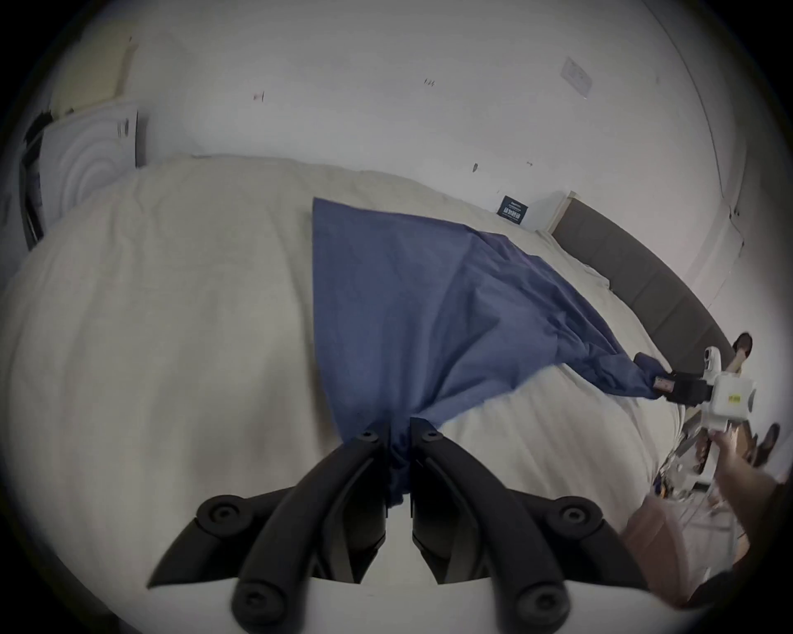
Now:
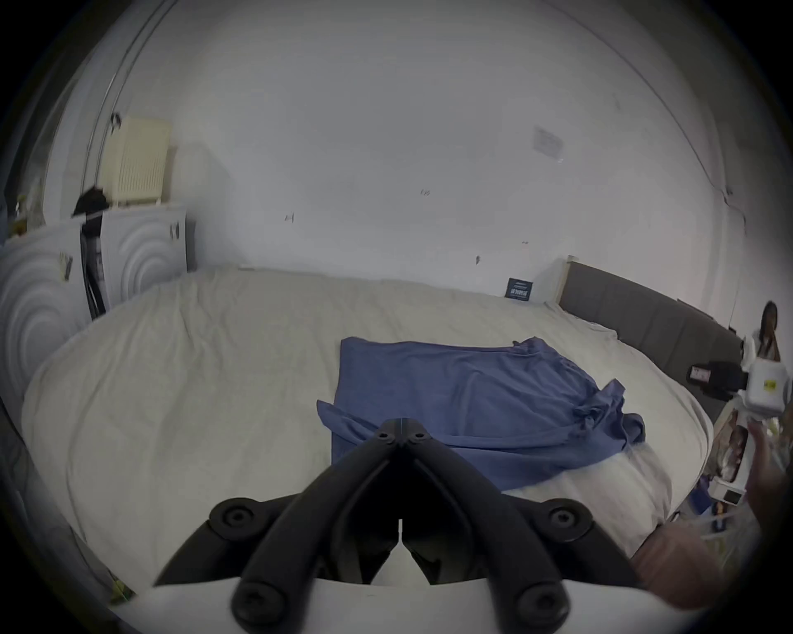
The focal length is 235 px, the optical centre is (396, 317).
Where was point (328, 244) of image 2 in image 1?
[302, 127]
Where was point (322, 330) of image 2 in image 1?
[283, 210]
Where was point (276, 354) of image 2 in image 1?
[215, 241]
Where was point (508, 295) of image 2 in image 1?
[501, 213]
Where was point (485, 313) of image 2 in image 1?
[481, 223]
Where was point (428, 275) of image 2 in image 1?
[416, 173]
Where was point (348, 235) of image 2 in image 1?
[328, 117]
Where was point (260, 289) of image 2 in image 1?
[212, 172]
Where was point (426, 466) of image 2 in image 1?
on the gripper
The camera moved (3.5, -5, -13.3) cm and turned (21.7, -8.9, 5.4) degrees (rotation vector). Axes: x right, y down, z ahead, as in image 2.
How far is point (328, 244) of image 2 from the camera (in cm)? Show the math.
Match in image 1: (302, 127)
Lens distortion: too large to triangulate
Depth by eye: about 108.6 cm
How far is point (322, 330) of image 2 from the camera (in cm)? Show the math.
Match in image 1: (283, 210)
Lens distortion: too large to triangulate
Depth by eye: about 54.3 cm
